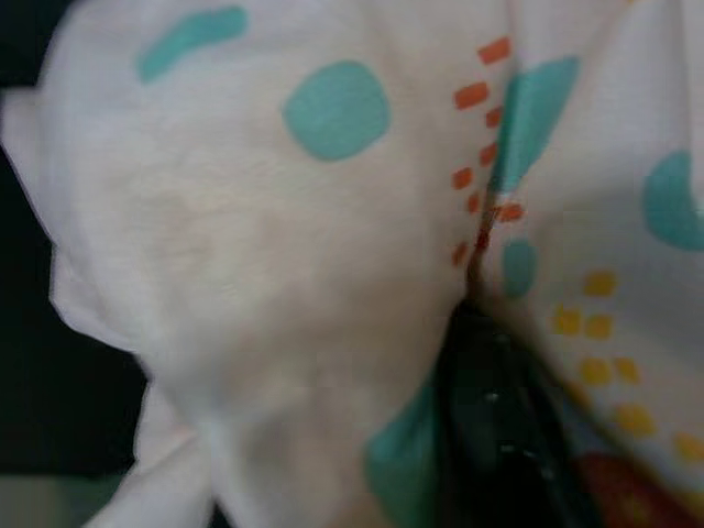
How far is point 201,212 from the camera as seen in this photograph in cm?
6.1

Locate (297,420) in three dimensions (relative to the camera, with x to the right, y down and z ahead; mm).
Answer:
(-8, 21, 60)

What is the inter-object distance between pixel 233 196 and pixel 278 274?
0.012 m

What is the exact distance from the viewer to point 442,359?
0.072 metres

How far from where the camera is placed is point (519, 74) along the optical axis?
0.070 meters

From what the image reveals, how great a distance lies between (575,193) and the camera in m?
0.068

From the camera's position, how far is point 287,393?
6.0cm

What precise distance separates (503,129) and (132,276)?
6.0 cm

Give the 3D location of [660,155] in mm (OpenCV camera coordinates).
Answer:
(41, -15, 60)

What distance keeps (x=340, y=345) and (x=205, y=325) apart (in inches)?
0.73

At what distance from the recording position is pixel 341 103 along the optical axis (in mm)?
60

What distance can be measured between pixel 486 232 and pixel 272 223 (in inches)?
1.57

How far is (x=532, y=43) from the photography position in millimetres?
68

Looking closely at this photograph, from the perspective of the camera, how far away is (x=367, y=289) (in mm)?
63

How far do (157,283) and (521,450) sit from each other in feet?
0.179

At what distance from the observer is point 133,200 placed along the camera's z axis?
0.203 ft

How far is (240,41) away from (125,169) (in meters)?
0.024

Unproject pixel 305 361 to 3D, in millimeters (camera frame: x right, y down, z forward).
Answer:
(-7, 13, 61)
